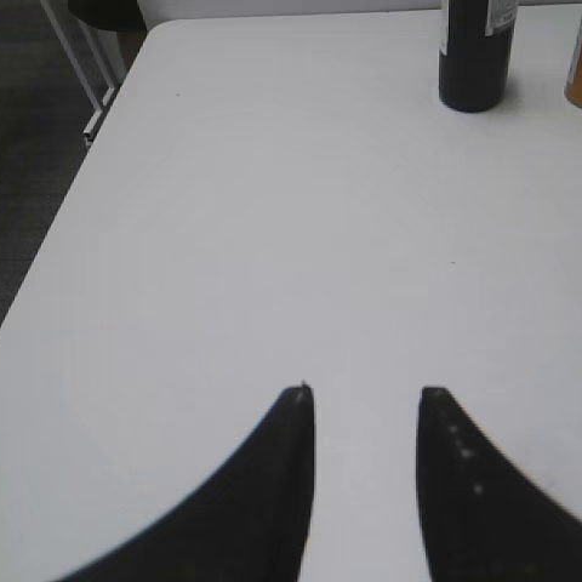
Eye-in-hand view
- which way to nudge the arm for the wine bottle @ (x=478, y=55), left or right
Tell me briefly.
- Right.
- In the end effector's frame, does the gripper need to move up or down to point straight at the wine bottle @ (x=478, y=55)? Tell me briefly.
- You'd move up.
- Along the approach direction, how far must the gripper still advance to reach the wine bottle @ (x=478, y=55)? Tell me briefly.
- 416 mm.
